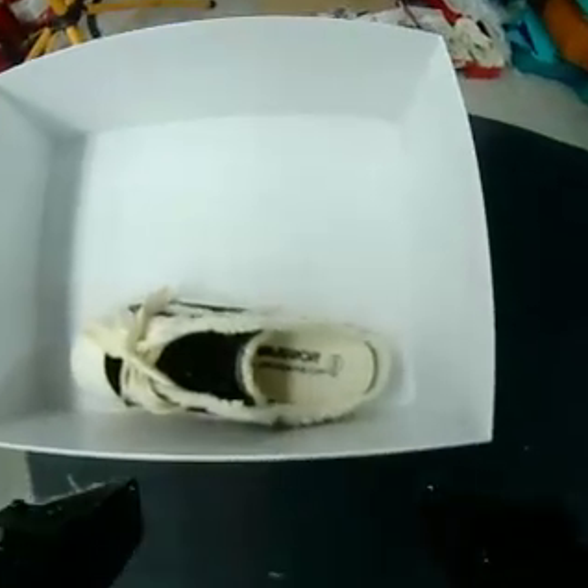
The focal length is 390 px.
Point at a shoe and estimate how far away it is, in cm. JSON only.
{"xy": [171, 357], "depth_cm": 28.1}
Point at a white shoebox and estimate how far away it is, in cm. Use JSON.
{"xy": [281, 163], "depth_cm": 34.1}
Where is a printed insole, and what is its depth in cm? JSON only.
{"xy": [302, 367], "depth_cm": 31.9}
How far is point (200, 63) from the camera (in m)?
0.252
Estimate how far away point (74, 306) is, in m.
0.343
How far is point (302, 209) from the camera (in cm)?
34.2
